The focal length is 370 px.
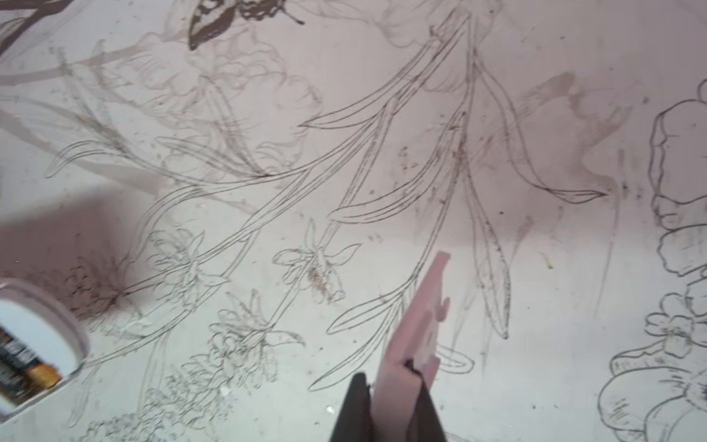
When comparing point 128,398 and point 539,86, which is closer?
point 539,86

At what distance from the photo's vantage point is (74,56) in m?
0.227

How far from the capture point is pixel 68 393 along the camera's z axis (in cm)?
25.2

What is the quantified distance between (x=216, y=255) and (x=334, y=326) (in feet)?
0.238

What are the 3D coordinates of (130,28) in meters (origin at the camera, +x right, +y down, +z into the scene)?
(-0.124, -0.102, 0.213)

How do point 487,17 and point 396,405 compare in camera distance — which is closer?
point 396,405

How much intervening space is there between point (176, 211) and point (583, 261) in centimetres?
20.4

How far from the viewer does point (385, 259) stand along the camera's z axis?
181 mm

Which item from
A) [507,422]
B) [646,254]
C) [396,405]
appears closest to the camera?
[396,405]

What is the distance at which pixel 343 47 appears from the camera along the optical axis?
17.6 cm

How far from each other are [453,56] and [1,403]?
244mm

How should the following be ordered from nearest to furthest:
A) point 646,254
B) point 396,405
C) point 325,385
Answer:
point 396,405 < point 646,254 < point 325,385

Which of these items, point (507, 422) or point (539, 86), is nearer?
point (539, 86)

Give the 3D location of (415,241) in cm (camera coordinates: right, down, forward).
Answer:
(3.0, 0.8, 17.5)

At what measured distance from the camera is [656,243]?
14.4 cm

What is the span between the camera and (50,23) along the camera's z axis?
23.0 centimetres

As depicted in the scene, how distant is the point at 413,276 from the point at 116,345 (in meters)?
0.179

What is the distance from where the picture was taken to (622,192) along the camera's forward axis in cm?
14.6

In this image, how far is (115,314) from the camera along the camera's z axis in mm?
235

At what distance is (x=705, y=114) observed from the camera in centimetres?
13.3

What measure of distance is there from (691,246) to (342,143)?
0.500ft

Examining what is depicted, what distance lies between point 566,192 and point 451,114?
0.192 ft

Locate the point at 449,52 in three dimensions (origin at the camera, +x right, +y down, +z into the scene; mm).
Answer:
(44, -72, 161)
